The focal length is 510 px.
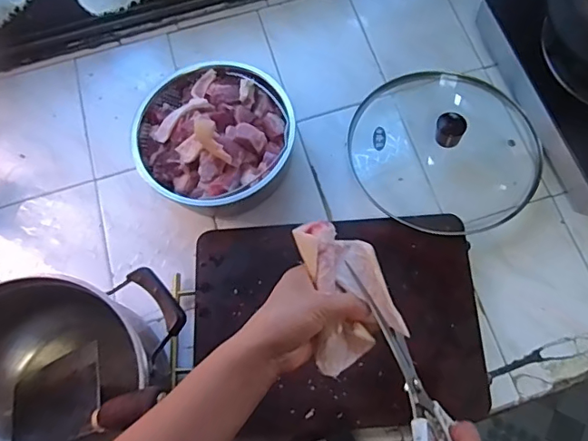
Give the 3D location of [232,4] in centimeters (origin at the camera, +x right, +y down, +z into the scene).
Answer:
(-9.6, -34.2, 81.7)

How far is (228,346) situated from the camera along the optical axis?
0.407m

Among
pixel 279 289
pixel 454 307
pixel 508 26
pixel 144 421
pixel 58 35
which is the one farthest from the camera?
pixel 58 35

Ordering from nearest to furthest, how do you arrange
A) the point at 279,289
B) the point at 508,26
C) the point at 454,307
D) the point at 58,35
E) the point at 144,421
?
the point at 144,421
the point at 279,289
the point at 454,307
the point at 508,26
the point at 58,35

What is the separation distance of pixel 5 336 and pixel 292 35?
1.914ft

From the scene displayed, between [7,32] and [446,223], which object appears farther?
[7,32]

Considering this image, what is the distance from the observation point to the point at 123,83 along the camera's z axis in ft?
2.604

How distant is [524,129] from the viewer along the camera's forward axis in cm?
70.0

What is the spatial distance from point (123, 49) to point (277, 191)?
34.7 cm

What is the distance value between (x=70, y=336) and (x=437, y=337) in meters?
0.455

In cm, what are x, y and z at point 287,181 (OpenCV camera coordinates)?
(-0.9, -5.5, 71.9)

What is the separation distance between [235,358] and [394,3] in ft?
2.209

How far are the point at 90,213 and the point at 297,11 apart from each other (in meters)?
0.448

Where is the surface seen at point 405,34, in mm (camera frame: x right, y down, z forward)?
(183, -305, 829)

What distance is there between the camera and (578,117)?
77.9cm

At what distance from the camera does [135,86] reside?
78.9cm

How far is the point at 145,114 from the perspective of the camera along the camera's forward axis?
27.81 inches

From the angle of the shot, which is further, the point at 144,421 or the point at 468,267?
the point at 468,267

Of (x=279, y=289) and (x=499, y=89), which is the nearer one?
(x=279, y=289)

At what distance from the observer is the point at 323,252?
0.453 metres

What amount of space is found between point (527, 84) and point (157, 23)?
0.571 m

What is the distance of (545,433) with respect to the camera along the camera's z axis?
46.30 inches

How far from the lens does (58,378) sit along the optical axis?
1.882 ft
